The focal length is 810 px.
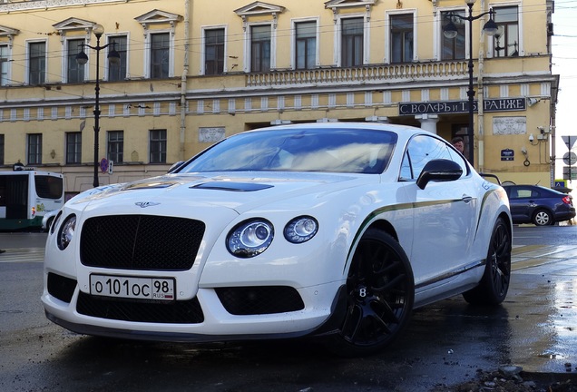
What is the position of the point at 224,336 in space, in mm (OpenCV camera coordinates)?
(-328, 718, 4160)

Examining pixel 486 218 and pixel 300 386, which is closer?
pixel 300 386

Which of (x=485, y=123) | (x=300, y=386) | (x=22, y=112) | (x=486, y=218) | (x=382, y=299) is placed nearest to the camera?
(x=300, y=386)

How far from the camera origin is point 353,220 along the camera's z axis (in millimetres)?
4500

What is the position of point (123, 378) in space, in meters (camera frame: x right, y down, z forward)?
(-0.84, 0.93, 4.14)

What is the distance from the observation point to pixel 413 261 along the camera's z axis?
205 inches

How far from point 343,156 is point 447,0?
97.5ft

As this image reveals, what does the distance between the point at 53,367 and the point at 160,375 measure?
65 cm

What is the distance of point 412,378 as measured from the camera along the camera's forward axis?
412 cm

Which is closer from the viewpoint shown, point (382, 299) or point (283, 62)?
point (382, 299)

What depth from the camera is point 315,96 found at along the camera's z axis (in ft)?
115

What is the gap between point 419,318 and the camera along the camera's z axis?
623 cm

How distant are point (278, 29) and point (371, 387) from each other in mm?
33296

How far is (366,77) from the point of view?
34406mm

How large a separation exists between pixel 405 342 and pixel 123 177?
33991 millimetres

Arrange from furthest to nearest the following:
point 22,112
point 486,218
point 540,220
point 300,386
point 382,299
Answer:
point 22,112 > point 540,220 > point 486,218 > point 382,299 > point 300,386

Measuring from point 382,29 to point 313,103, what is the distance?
4294mm

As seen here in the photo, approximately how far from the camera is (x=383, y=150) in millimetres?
5566

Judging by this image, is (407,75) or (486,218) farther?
(407,75)

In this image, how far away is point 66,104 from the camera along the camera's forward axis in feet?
130

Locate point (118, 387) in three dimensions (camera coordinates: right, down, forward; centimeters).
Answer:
(-83, 93, 396)

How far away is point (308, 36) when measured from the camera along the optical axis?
117 feet

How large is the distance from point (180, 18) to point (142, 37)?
84.8 inches
